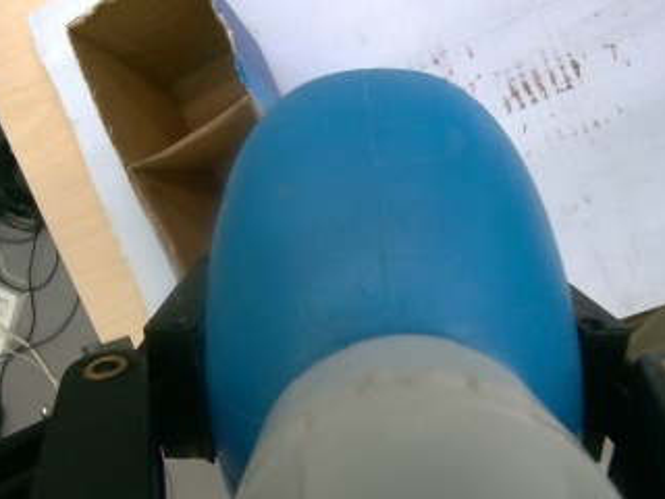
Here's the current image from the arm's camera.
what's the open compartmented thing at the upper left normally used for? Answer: holding or storing items
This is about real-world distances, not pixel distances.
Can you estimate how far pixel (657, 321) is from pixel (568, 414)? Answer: ~0.577 m
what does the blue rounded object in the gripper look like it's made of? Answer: It looks like it's made of smooth plastic.
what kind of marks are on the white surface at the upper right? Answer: reddish-brown smudges and streaks
